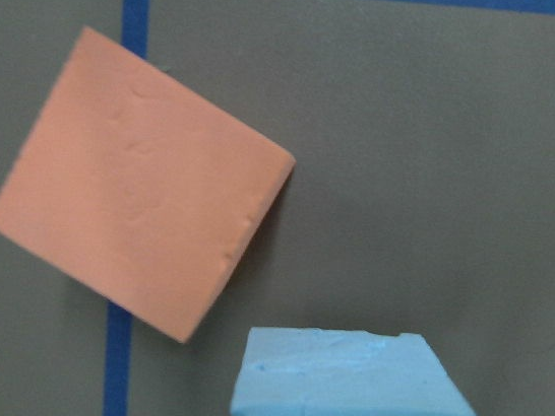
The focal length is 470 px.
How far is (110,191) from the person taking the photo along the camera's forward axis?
126mm

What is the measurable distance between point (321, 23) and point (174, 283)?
0.364ft

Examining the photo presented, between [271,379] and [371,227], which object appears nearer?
[271,379]

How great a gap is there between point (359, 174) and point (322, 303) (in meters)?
0.053

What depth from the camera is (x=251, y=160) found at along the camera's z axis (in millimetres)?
123

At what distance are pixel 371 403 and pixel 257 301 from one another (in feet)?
0.270

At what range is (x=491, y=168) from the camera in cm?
17.5

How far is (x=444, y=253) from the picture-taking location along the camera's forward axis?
17.8 cm

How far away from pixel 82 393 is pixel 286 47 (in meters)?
0.159

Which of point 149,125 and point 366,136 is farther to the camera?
point 366,136

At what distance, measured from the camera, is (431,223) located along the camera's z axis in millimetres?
178

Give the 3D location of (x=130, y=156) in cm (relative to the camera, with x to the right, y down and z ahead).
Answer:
(-3.8, -1.3, 12.4)

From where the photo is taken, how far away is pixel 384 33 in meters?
0.174

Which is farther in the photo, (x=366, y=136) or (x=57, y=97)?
(x=366, y=136)

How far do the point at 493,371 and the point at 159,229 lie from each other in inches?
5.58

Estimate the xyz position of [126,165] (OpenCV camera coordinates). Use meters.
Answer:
(-0.039, -0.011, 0.125)

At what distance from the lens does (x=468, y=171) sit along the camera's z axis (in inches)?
6.92

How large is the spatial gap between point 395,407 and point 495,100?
12.2 centimetres

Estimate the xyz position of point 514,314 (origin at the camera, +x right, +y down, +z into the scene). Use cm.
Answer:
(9.2, 4.1, 17.9)

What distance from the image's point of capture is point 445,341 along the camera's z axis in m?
0.181

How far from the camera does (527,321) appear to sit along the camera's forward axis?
0.586 feet
